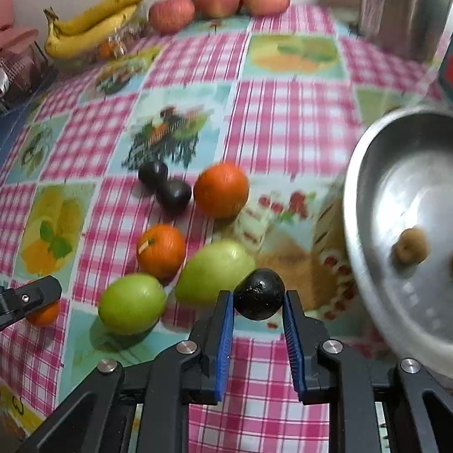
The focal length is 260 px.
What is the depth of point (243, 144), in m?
0.215
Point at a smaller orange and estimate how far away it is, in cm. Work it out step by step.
Position in the image: (161, 247)
Endpoints: (149, 274), (172, 226)
Span in pixels = √((172 − 149)² + (274 − 226)²) = 53 px
True span ≈ 3.6 cm
Distance = focal length × true span ÷ span in pixels = 260 × 3.6 ÷ 53 = 17.7 cm
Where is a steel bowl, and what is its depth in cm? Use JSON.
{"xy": [429, 168], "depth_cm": 19.0}
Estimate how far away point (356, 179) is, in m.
0.158
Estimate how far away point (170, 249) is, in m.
0.164
